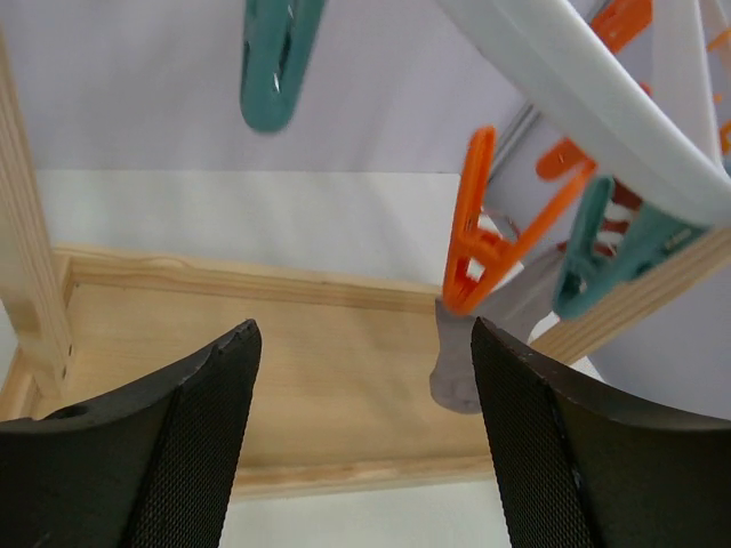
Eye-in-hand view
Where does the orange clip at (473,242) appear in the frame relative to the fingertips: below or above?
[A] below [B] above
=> B
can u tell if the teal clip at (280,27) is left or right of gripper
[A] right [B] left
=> B
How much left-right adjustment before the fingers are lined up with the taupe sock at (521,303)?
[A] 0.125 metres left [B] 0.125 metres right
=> B
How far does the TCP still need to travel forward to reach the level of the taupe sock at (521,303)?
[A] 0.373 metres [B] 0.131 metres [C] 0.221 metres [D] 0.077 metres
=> B
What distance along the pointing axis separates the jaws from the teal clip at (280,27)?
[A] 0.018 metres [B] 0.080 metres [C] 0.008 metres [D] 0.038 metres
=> D
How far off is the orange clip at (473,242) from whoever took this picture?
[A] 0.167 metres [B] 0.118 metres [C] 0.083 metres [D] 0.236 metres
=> A
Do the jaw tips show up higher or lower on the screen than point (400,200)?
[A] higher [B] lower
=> B
